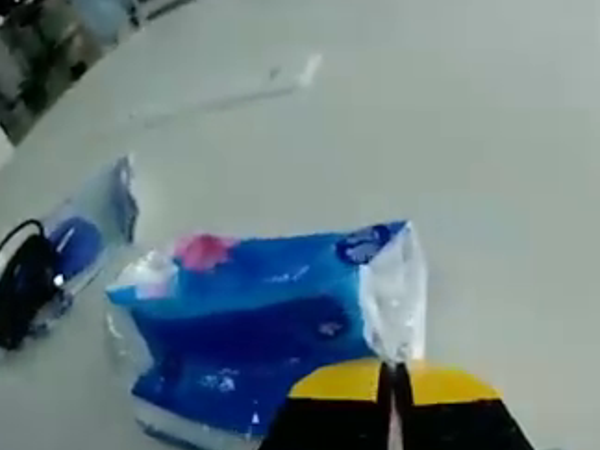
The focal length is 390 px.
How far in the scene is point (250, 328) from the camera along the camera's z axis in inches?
5.52

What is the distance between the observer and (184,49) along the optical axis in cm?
55.7

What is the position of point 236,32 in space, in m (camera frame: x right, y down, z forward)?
(-0.101, -0.263, 0.501)

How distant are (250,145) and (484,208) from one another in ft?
0.564

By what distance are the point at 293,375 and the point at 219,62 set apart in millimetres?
402

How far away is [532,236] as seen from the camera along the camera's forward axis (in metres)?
0.146

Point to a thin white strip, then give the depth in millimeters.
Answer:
[247,89], 346 millimeters

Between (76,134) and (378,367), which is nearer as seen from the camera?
(378,367)

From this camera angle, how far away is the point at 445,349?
0.441 feet

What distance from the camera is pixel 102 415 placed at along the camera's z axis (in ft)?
0.582

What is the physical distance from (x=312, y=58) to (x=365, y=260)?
0.264 m

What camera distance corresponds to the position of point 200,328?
150 mm

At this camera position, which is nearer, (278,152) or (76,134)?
(278,152)

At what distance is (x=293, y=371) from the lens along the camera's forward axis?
135mm

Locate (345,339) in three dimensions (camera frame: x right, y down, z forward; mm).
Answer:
(14, 37, 124)

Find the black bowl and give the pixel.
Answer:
(13,284)

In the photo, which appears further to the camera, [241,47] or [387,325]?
[241,47]

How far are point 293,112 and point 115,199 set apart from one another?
0.501ft

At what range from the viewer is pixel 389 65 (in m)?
0.282

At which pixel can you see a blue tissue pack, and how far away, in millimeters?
[265,323], 137 millimeters
